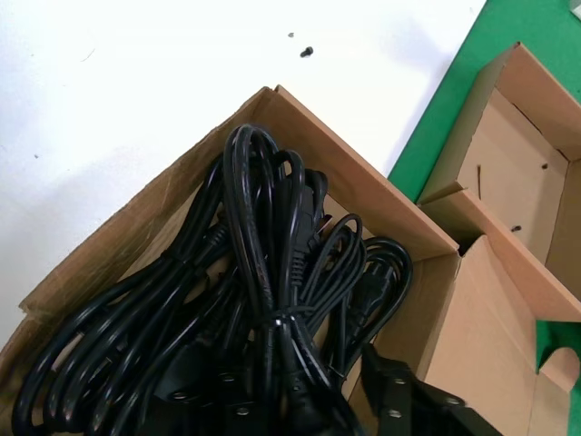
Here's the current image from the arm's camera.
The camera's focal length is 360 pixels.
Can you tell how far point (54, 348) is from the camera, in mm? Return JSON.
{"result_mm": 156}
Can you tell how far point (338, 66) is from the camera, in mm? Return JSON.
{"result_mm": 340}
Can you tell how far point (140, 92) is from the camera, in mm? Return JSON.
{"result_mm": 252}
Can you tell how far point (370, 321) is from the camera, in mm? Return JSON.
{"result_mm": 261}
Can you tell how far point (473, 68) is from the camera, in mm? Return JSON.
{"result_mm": 435}
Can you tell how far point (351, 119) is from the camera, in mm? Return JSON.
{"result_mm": 329}
